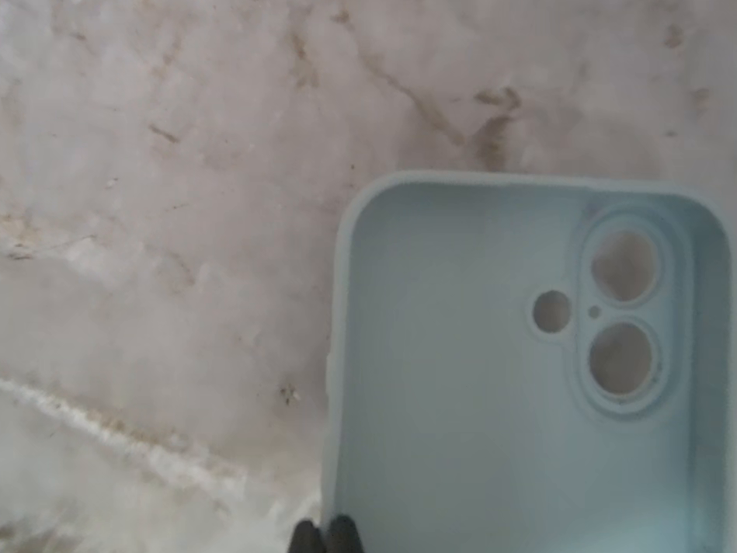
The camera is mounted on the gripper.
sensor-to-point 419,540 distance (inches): 4.7
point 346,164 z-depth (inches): 4.8
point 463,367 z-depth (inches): 4.7
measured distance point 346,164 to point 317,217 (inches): 0.5
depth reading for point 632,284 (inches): 4.8
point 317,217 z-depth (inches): 4.8
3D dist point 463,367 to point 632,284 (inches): 1.6
